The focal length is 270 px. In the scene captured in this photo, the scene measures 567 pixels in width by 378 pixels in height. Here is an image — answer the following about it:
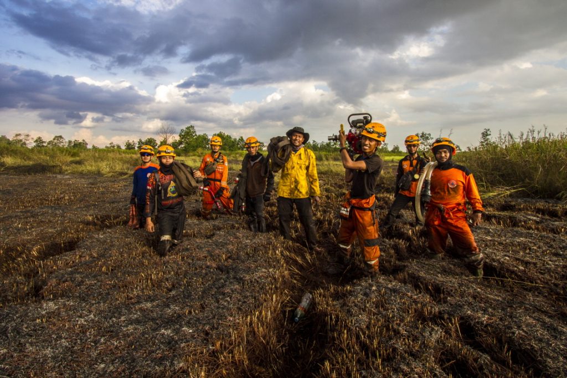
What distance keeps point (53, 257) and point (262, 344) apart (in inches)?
139

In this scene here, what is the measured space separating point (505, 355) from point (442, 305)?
683mm

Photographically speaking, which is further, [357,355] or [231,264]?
[231,264]

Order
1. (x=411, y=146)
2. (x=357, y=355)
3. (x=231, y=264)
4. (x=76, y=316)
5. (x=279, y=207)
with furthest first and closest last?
(x=411, y=146) > (x=279, y=207) > (x=231, y=264) > (x=76, y=316) > (x=357, y=355)

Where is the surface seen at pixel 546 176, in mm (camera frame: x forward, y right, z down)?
(7285, 7081, -328)

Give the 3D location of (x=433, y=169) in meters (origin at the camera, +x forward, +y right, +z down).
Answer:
(3.86, 2.15, -0.28)

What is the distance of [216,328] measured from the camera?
2.55 metres

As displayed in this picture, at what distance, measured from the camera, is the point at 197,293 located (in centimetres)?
316

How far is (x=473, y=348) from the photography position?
234 centimetres

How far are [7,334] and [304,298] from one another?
9.08 ft

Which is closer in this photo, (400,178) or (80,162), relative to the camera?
(400,178)

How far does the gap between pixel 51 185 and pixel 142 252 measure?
414 inches

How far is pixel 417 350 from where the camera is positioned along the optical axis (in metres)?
2.23

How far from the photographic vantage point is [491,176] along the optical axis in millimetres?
8906

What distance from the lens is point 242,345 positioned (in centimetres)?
236

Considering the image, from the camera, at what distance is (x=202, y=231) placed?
5449mm

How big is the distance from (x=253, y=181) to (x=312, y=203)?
268cm

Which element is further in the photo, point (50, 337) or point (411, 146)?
point (411, 146)

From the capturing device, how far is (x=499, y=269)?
3.52m

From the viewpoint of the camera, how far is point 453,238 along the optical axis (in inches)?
146

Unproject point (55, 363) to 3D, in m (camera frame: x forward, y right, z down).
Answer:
(2.12, -1.79, 1.37)

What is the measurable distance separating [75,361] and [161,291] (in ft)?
3.52

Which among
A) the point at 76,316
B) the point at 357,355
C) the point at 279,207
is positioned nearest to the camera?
the point at 357,355
